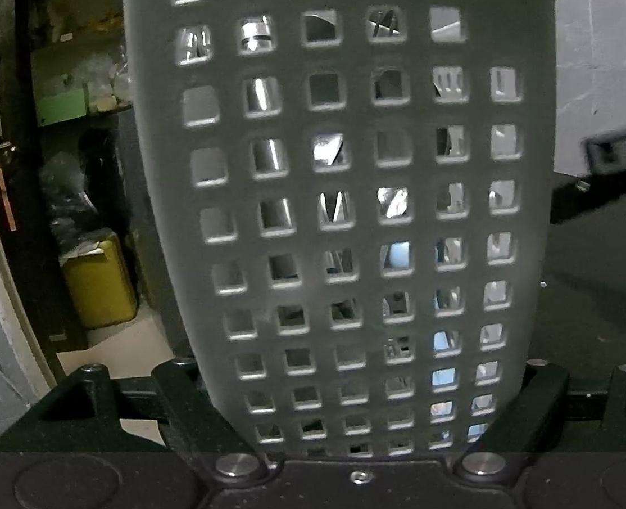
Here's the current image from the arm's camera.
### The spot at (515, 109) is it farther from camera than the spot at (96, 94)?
no

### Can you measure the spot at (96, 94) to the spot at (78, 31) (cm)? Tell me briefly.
Somewhere around 34 cm.

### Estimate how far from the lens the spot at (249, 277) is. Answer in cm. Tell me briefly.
Depth: 7 cm.

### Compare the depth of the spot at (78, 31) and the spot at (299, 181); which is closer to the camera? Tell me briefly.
I'd say the spot at (299, 181).

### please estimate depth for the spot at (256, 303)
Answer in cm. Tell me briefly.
Close to 8 cm.

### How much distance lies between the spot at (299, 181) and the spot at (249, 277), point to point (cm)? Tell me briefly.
Estimated: 2 cm.

